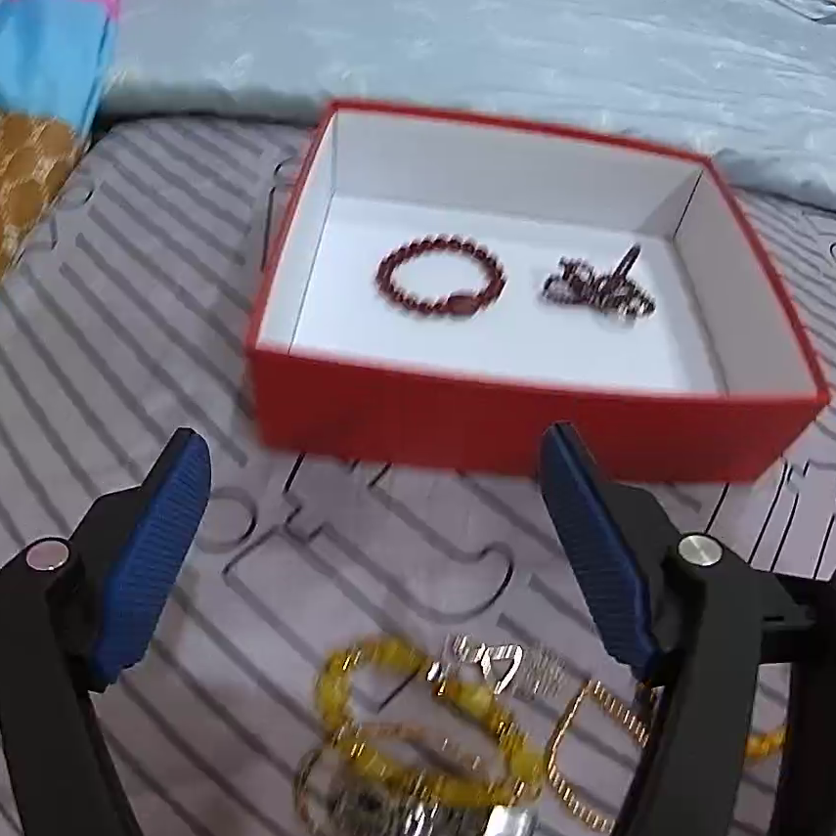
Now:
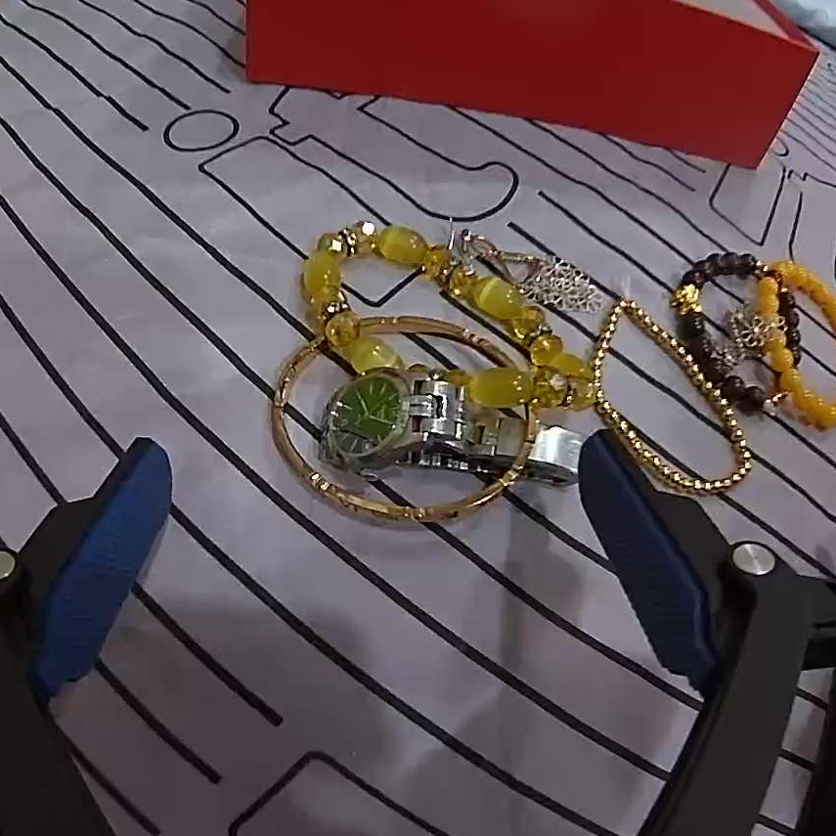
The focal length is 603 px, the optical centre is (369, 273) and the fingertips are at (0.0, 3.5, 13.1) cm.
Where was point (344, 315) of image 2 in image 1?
[349, 732]
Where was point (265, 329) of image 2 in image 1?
[288, 730]
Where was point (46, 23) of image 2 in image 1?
[59, 335]
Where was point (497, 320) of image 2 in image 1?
[476, 717]
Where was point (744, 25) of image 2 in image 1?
[758, 401]
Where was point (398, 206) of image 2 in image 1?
[400, 611]
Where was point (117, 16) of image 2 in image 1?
[130, 331]
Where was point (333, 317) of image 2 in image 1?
[341, 730]
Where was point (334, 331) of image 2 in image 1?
[342, 742]
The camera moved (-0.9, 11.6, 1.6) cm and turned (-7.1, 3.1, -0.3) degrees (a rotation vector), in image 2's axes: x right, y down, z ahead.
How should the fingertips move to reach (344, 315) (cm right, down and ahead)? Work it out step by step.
Match in image 1: (349, 732)
Lens distortion: too large to triangulate
Estimated depth ~ 15.4 cm
Right of the camera = (x - centre x) * depth / focal length = (344 - 369) * 15.4 / 603 = -0.6 cm
Down from the camera = (y - centre y) * depth / focal length = (315 - 273) * 15.4 / 603 = 1.1 cm
Offset = (right, down, depth) - fingertips = (-0.6, 1.1, 15.4) - (0.0, 3.5, 13.1) = (-0.6, -2.4, 2.3) cm
Is that point where the fingertips would close? no
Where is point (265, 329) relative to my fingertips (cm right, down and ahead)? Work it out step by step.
Match in image 1: (288, 730)
Lens distortion: too large to triangulate
Estimated depth ~ 15.3 cm
Right of the camera = (x - centre x) * depth / focal length = (265 - 369) * 15.3 / 603 = -2.6 cm
Down from the camera = (y - centre y) * depth / focal length = (329 - 273) * 15.3 / 603 = 1.4 cm
Offset = (right, down, depth) - fingertips = (-2.6, 1.4, 15.3) - (0.0, 3.5, 13.1) = (-2.6, -2.1, 2.2) cm
Is that point where the fingertips would close? no
